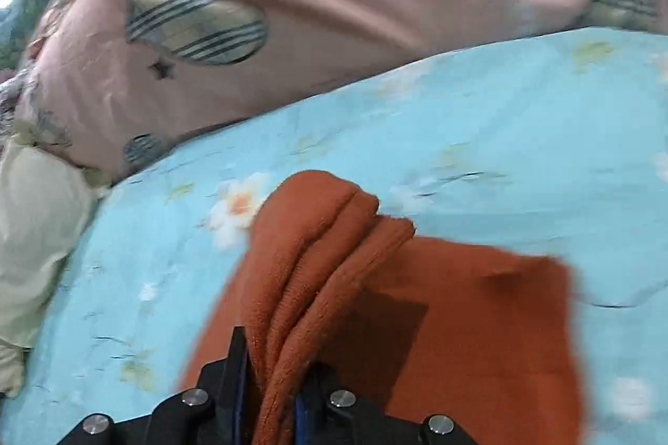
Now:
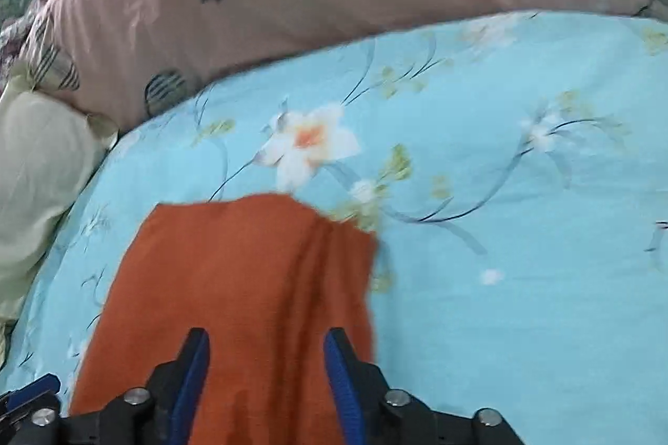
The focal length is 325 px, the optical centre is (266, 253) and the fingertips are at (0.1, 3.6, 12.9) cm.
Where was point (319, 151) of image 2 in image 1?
[246, 217]
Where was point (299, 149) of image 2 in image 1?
[233, 216]
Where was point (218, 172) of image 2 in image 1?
[182, 229]
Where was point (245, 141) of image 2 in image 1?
[200, 203]
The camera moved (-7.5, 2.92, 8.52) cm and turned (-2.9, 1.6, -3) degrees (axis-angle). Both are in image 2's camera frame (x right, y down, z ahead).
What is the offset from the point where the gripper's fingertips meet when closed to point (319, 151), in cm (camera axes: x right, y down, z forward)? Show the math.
Same point in image 1: (246, 217)
Lens distortion: small
With the camera's turn undone = (246, 217) rotated by (2.9, -1.6, 3) degrees = (239, 199)
Disparity in x = 239 - 319 = -80 px
Pixels from centre = 239 - 266 = -27 px
Depth = (focal length * move right - pixels from centre * move ahead) / disparity = (325 * (-7.5) - (-27) * 8.52) / (-80) = (-2437.5 - (-230.04)) / (-80) = -2207.46 / (-80) = 27.6 cm
Right of the camera ~ 4.7 cm
Down from the camera ~ -9.2 cm
From the fingertips = (right, down, depth) - fingertips = (4.7, -9.2, 27.6) - (0.1, 3.6, 12.9) = (4.6, -12.8, 14.7) cm
Is that point where the fingertips would close? no
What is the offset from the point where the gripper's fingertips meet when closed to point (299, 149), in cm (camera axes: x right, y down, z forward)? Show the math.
Same point in image 1: (233, 216)
Lens distortion: small
With the camera's turn undone = (233, 216) rotated by (2.9, -1.6, 3) degrees = (226, 197)
Disparity in x = 226 - 299 = -73 px
Pixels from centre = 226 - 266 = -40 px
Depth = (focal length * move right - pixels from centre * move ahead) / disparity = (325 * (-7.5) - (-40) * 8.52) / (-73) = (-2437.5 - (-340.8)) / (-73) = -2096.7 / (-73) = 28.7 cm
Right of the camera ~ 3.1 cm
Down from the camera ~ -9.6 cm
From the fingertips = (right, down, depth) - fingertips = (3.1, -9.6, 28.7) - (0.1, 3.6, 12.9) = (3.0, -13.2, 15.8) cm
Is that point where the fingertips would close? no
